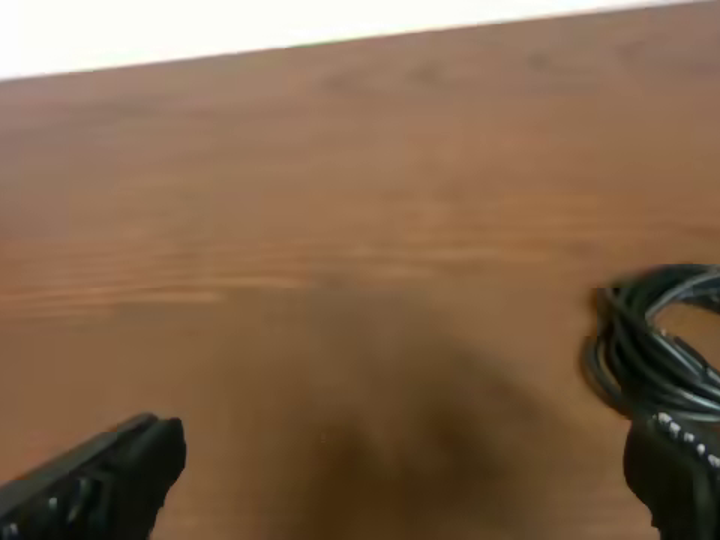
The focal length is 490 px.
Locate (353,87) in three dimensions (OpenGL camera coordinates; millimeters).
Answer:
(-5, 176, -472)

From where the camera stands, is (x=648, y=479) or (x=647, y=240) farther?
(x=647, y=240)

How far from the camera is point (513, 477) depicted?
226 mm

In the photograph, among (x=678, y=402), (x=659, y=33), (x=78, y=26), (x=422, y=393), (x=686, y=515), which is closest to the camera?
(x=686, y=515)

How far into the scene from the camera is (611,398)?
0.239 m

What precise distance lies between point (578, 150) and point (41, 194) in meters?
0.438

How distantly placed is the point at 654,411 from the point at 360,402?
147mm

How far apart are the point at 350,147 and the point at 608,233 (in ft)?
0.704

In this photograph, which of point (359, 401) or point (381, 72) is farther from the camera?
point (381, 72)

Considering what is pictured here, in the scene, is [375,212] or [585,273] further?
[375,212]

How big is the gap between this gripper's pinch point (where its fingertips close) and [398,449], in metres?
0.159

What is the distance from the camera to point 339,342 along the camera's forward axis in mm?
289

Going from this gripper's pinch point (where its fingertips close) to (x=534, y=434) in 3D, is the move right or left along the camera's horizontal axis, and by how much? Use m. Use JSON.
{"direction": "right", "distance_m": 0.079}

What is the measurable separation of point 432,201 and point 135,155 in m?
0.268

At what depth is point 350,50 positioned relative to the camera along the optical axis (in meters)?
0.522

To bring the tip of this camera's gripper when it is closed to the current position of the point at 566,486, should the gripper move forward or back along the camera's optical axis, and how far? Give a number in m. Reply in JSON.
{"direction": "forward", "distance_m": 0.124}

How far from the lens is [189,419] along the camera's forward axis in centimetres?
27.2

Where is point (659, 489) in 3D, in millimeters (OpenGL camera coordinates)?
(51, -37, -77)

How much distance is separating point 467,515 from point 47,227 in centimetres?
36.9

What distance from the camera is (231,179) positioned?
0.404 metres

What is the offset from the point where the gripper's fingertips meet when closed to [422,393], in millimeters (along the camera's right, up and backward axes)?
(25, -33, -166)

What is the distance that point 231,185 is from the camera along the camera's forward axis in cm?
40.0

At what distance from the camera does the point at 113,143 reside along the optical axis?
462mm

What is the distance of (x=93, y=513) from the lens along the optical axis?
0.236ft

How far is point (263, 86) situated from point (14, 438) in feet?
1.179

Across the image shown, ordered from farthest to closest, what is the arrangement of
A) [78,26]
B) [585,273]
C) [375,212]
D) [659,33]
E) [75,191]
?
1. [78,26]
2. [659,33]
3. [75,191]
4. [375,212]
5. [585,273]

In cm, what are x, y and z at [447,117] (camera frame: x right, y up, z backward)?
(7.7, 13.3, -42.0)
